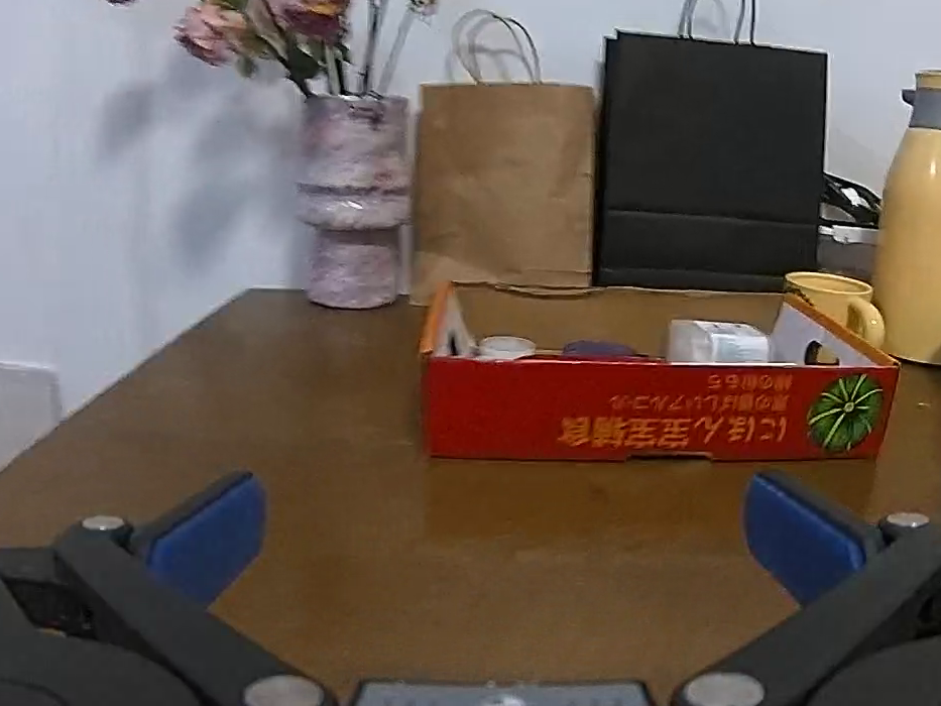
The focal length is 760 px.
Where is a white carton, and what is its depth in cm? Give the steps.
Position in the image: (719, 341)
Edge pixels: (668, 341), (770, 344)
Size in pixels = sqrt((770 - 668)^2 + (344 - 341)^2) = 102 px
Real size ≈ 9.1 cm
Depth = focal length * real size / size in pixels = 760 * 9.1 / 102 = 67.8 cm
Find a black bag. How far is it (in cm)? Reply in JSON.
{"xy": [714, 164], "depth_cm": 79.9}
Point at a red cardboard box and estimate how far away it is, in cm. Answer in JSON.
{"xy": [654, 417], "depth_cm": 47.1}
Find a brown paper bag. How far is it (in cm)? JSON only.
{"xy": [502, 185], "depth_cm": 85.2}
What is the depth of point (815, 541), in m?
0.11
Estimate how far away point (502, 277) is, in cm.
85.6
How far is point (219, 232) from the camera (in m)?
0.94
